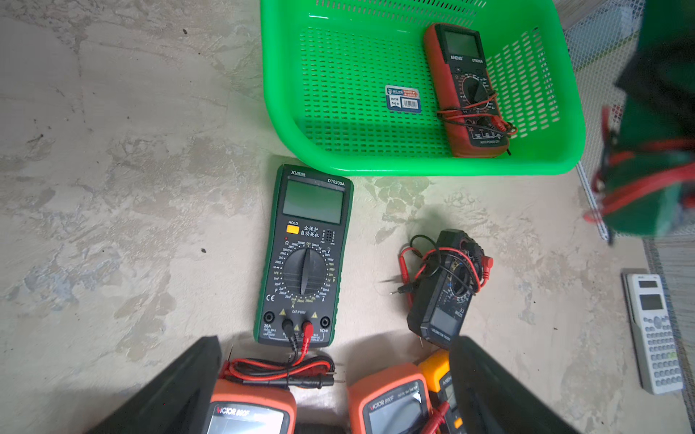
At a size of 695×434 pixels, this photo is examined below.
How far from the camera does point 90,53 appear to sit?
0.786 feet

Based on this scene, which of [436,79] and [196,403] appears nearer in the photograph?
[196,403]

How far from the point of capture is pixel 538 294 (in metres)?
0.353

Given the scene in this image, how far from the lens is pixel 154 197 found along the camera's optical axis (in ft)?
0.770

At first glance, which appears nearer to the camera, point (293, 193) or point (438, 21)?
point (293, 193)

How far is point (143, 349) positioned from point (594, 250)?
629mm

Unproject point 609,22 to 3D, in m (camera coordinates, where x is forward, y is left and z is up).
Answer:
(0.367, -0.410, 0.267)

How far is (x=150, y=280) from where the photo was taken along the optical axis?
0.223 m

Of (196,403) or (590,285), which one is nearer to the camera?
(196,403)

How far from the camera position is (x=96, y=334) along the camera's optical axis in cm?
20.6

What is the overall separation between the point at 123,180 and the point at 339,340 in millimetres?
261

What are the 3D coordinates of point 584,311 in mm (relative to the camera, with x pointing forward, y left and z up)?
(375, -380, -145)

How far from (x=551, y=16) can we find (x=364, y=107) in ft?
0.869

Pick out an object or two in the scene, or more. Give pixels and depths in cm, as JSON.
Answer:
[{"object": "red meter", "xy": [466, 89], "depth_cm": 32.6}, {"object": "green meter", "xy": [304, 255], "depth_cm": 24.4}]

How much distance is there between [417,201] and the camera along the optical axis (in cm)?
31.9

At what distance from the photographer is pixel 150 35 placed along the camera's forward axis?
26.0 centimetres

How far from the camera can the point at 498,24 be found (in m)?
0.348

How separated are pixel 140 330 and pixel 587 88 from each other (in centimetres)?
68.0
